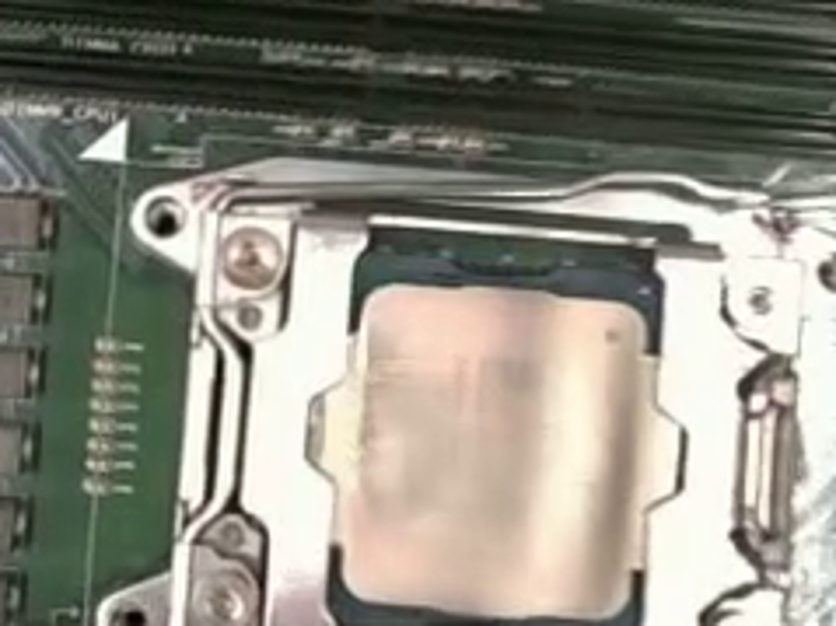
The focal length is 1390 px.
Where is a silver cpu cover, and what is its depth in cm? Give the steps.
Position in the image: (459, 473)
Edge pixels: (185, 432), (800, 465)
Size in the image = √((800 - 185)² + (465 - 432)²) = 616 px
Physical size ≈ 8.3 cm
Distance = focal length · physical size / size in the image = 1390 · 8.3 / 616 = 18.7 cm
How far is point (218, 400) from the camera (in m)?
0.19
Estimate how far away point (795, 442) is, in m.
0.19
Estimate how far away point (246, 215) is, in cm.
19.0
